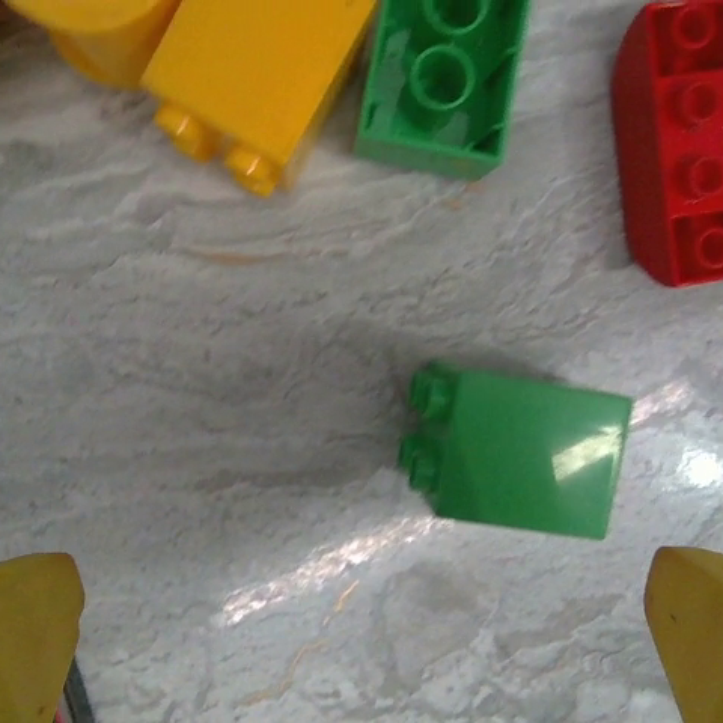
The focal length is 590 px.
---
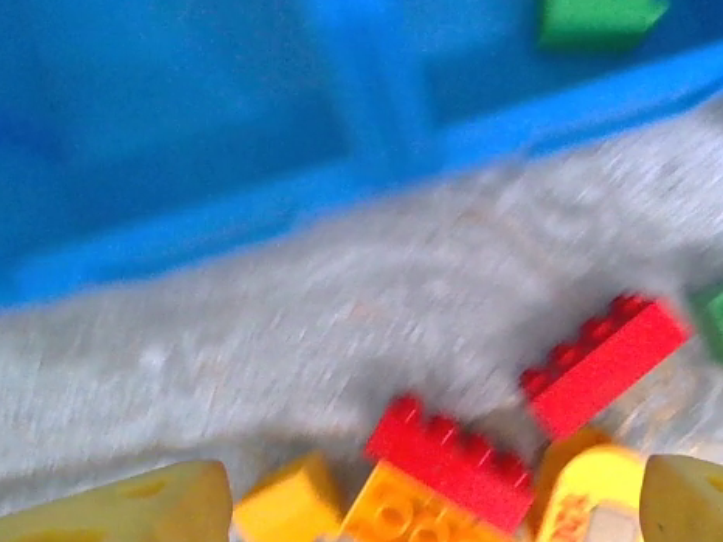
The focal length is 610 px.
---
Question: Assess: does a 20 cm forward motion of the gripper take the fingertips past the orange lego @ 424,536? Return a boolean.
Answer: true

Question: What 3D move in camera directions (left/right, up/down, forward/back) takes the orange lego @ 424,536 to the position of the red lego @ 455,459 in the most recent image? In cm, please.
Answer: 1.1 to the right, 3.4 up, 1.1 back

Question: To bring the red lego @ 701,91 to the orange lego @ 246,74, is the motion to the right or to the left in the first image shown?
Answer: left

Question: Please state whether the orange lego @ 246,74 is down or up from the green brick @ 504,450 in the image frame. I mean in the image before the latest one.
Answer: up

